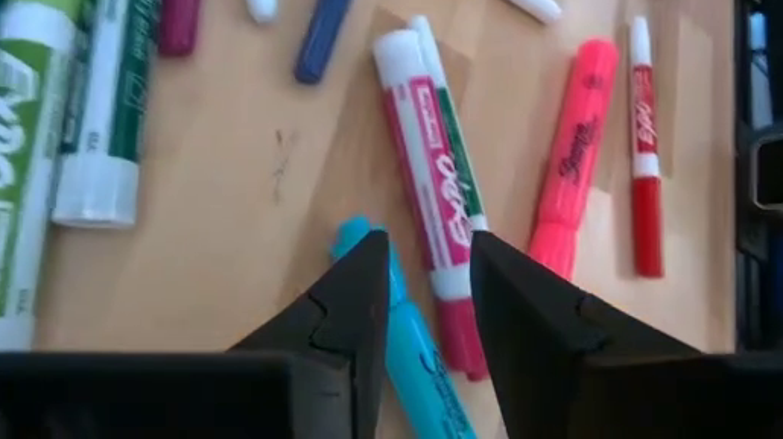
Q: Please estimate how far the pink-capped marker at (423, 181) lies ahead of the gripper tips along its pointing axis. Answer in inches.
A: 2.3 in
